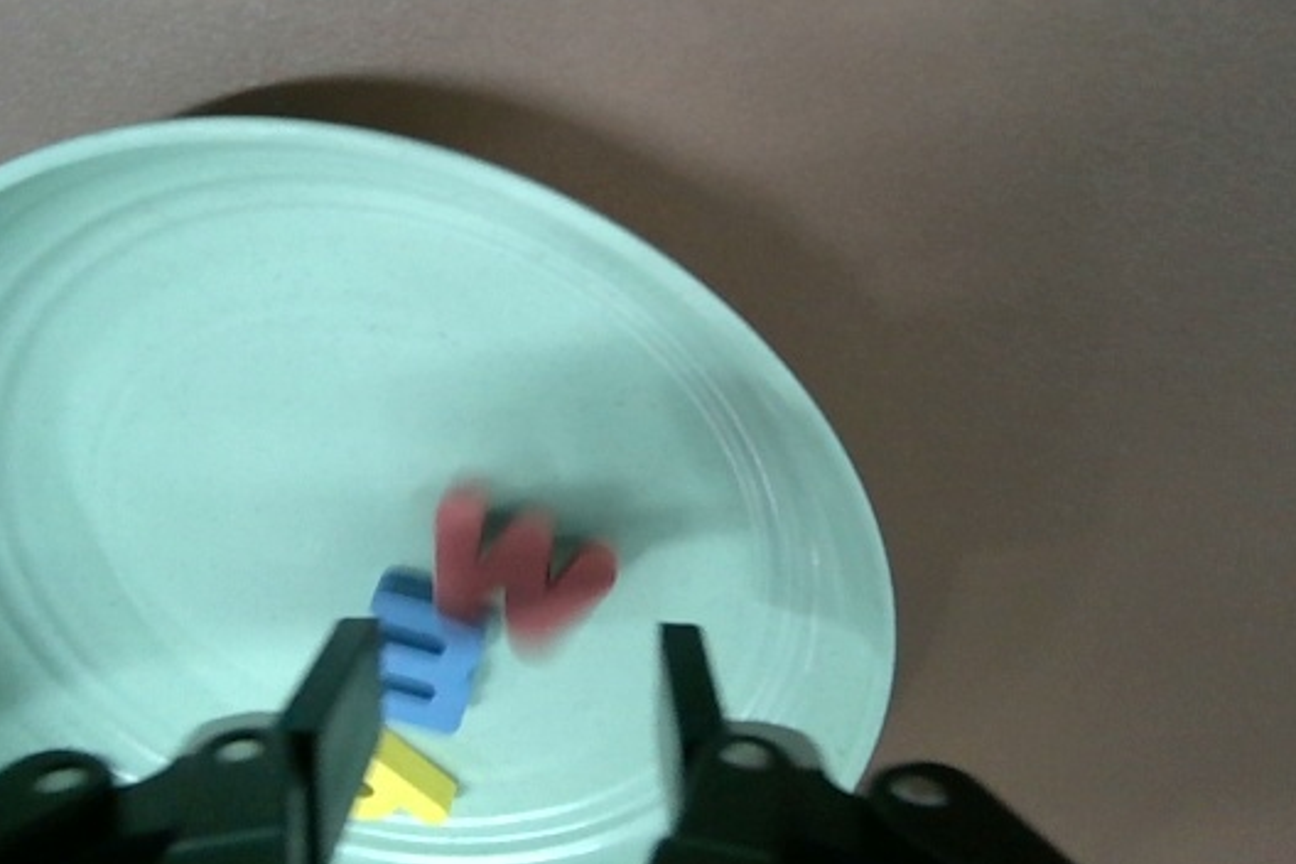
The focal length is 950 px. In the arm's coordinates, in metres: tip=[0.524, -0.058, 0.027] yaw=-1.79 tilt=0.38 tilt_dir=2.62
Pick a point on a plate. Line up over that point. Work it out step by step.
Plate: pixel (163, 386)
Spot straight below the gripper: (533, 628)
Error right in the picture ≈ -0.070 m
Error up in the picture ≈ 0.044 m
Picture right, in the arm's axes = (cos(yaw), sin(yaw)) = (cos(-1.79), sin(-1.79)) = (-0.217, -0.976)
Picture up, in the arm's axes = (-sin(yaw), cos(yaw)) = (0.976, -0.217)
Move = error right · picture right + error up · picture up = -0.070 · (-0.217, -0.976) + 0.044 · (0.976, -0.217) = (0.058, 0.059) m
Goal = tip + move = (0.524, -0.058) + (0.058, 0.059) = (0.582, 0.001) m
Distance to move = √(0.058² + 0.059²) = 0.083 m
Lined up before the move (within 0.02 m)? 0.083 ≥ 0.02, so no
